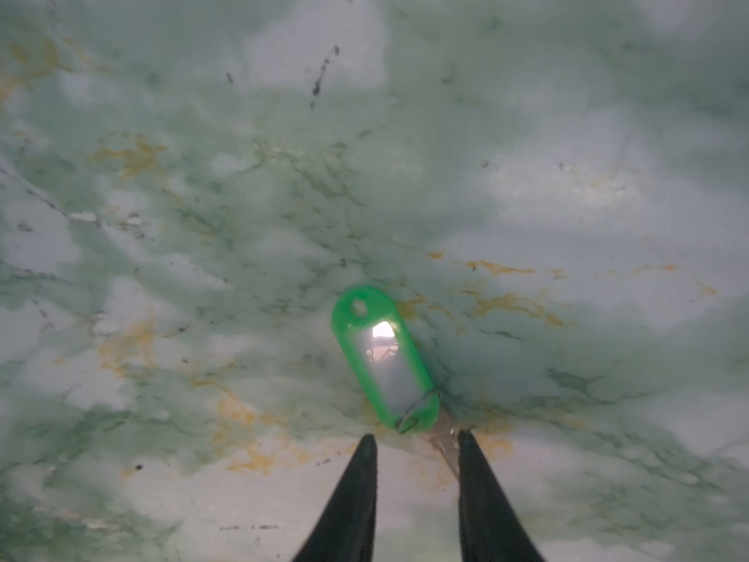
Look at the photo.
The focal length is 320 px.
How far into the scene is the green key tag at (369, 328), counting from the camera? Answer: 9.7 cm
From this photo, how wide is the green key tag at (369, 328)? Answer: 2.1 cm
